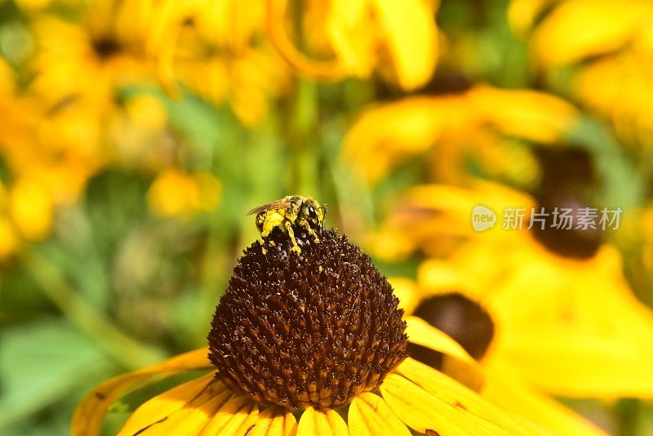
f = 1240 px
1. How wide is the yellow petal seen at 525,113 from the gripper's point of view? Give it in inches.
0.4
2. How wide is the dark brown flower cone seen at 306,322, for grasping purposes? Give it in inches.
0.8
